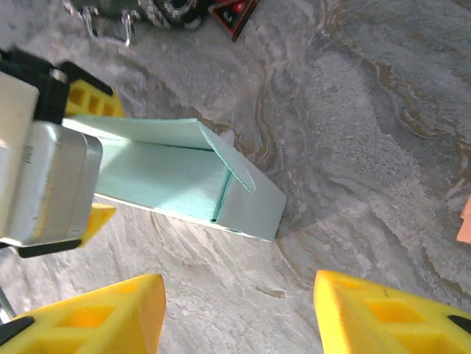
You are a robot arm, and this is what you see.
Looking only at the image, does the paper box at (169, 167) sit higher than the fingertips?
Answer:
Yes.
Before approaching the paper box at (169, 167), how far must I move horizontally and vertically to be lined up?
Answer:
Lining the jaws up with the paper box at (169, 167) requires a translation of 4.0 centimetres left and 0.4 centimetres up.
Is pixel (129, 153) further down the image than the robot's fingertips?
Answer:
No.
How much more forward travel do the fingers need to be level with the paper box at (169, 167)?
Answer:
In the pointing direction, the distance still to close between the jaws and the paper box at (169, 167) is 8.8 centimetres.
